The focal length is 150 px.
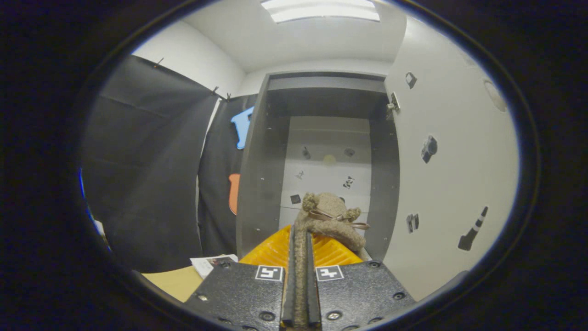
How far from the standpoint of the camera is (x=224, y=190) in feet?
2.845

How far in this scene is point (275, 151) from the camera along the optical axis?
505 millimetres

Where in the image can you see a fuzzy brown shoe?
(332,221)

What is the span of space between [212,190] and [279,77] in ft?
2.825

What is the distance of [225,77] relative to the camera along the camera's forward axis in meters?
1.471

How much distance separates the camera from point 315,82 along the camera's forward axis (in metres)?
0.360

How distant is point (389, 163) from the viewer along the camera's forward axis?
35.8 centimetres

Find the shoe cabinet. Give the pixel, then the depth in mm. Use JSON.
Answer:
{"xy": [262, 174], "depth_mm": 417}

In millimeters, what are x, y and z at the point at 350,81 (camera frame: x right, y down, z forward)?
(150, -298, 343)

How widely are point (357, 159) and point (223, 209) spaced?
0.838m

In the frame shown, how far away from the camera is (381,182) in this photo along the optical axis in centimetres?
41.2

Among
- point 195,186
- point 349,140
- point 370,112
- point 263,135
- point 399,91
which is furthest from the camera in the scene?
point 195,186

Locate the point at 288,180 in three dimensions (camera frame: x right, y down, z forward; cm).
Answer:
(-4.3, 4.4, 61.4)

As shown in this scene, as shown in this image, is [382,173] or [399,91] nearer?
[399,91]

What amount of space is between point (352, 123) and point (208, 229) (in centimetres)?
114.4

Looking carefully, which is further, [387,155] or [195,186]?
[195,186]

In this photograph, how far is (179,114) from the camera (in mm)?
723

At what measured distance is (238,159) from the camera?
0.899 m

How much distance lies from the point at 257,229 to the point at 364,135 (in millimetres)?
572
